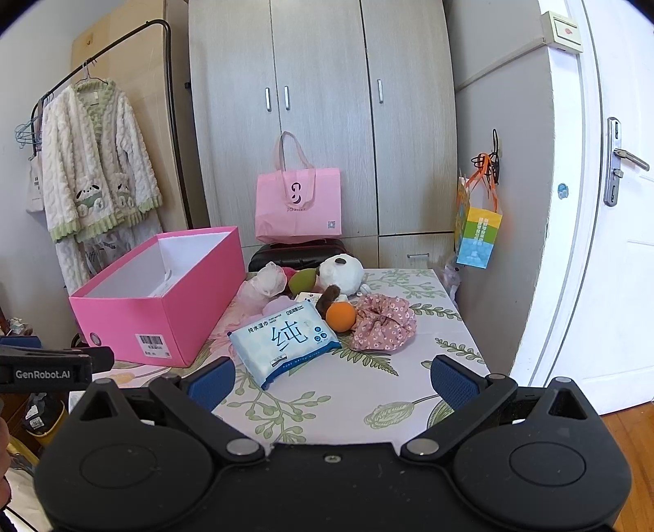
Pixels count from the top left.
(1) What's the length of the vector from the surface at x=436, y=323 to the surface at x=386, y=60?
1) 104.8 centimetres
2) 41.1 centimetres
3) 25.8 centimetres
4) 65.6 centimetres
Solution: 1
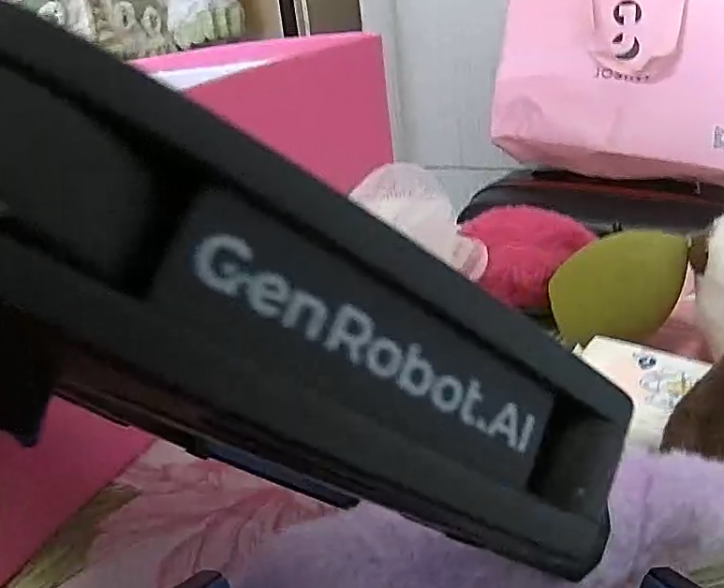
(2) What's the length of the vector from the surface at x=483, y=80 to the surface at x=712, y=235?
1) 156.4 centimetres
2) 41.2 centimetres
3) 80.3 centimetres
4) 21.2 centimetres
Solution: 3
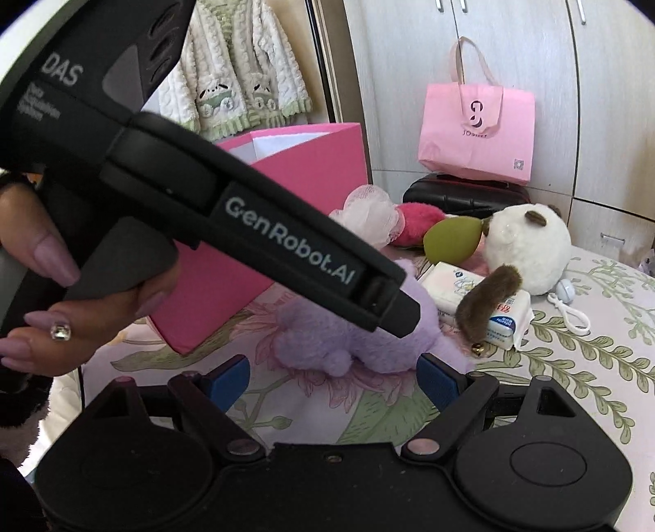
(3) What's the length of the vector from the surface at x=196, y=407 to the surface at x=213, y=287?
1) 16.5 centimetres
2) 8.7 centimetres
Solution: 1
